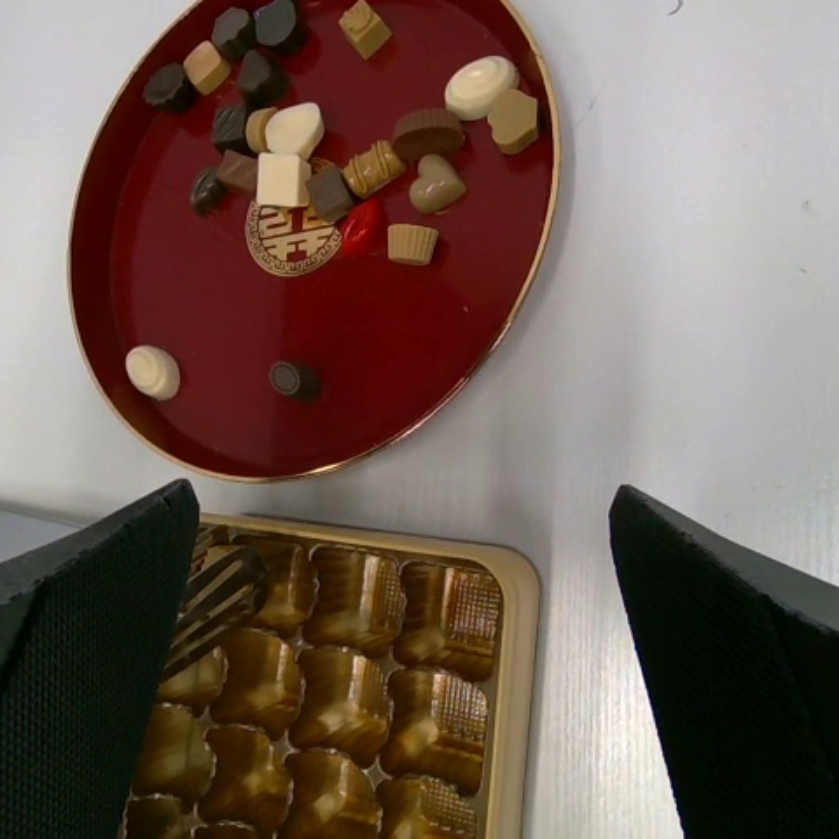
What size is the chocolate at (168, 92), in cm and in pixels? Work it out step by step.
Physical size ≈ 3.0 cm
Opposite edges: (156, 70), (180, 113)
Size in pixels = √((180 − 156)² + (113 − 70)²) = 49 px
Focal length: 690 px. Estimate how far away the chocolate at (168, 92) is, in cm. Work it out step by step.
Distance from the camera = focal length × physical size ÷ size in pixels = 690 × 3.0 ÷ 49 = 42.2 cm
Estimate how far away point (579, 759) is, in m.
0.293
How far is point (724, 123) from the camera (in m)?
0.306
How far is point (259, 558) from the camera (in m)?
0.312
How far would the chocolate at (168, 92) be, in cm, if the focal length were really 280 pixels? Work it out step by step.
Distance from the camera = focal length × physical size ÷ size in pixels = 280 × 3.0 ÷ 49 = 17.1 cm
